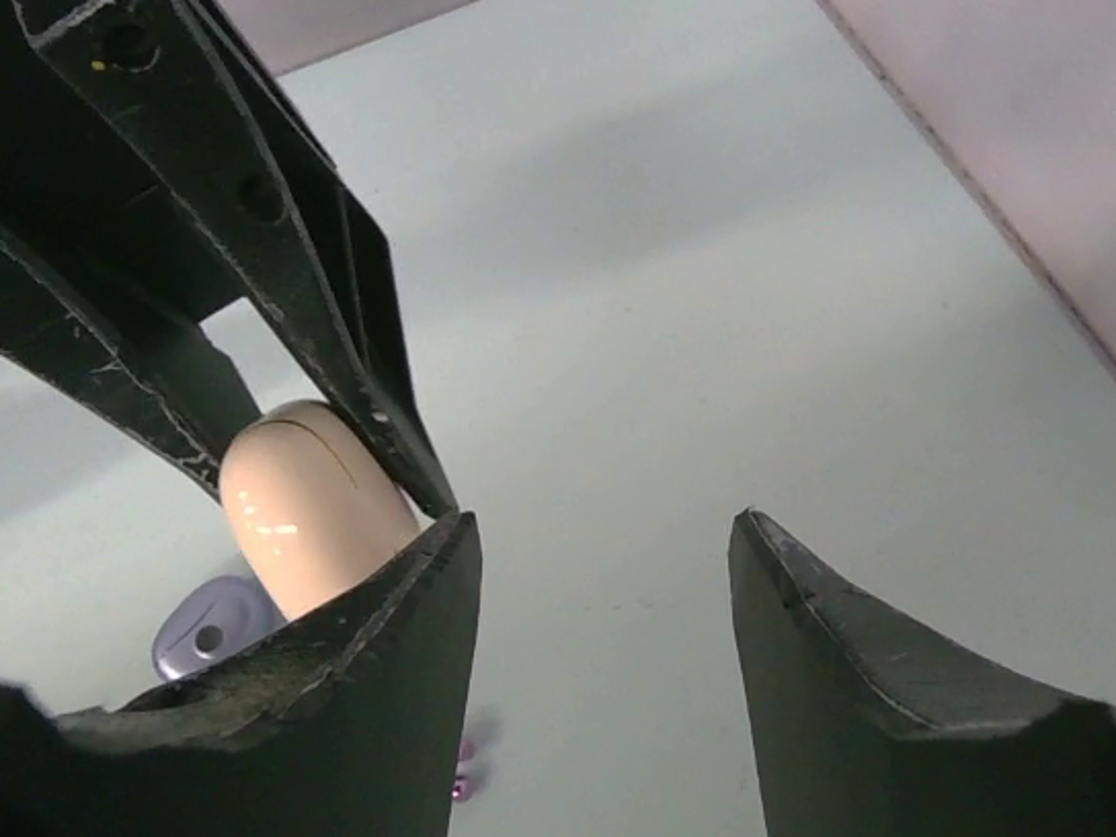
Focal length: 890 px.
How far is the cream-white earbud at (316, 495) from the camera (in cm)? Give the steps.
Actual size ≈ 3.0 cm
Edge pixels: (240, 549), (373, 456)
Size in pixels = √((373 - 240)² + (549 - 456)²) = 162 px
Depth = focal length × actual size / size in pixels = 890 × 3.0 / 162 = 16.5 cm
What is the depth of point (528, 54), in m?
0.641
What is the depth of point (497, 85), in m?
0.631
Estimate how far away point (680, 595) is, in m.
0.457
